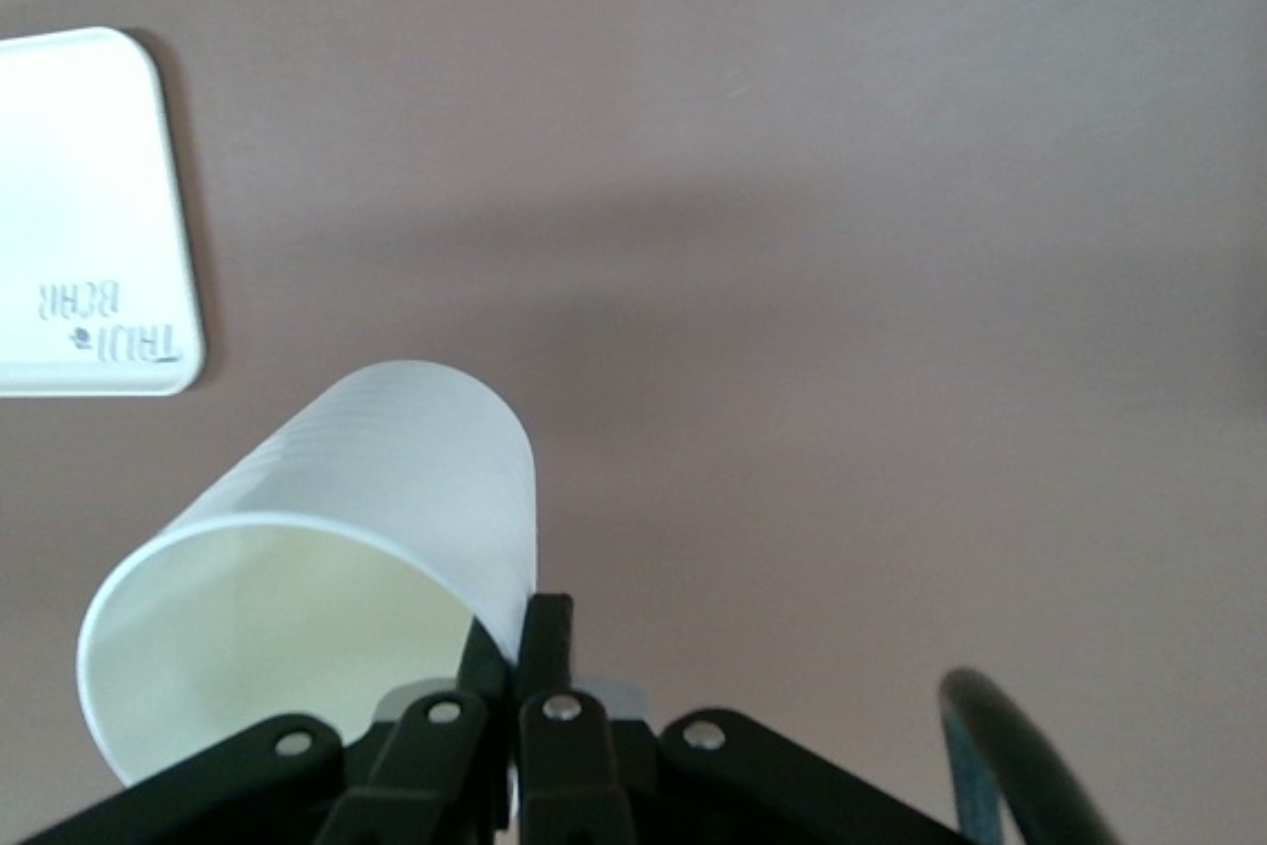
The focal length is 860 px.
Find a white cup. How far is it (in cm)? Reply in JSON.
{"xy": [325, 579], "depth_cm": 19.3}
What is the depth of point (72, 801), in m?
0.652
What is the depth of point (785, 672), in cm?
48.4
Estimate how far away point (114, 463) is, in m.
0.569
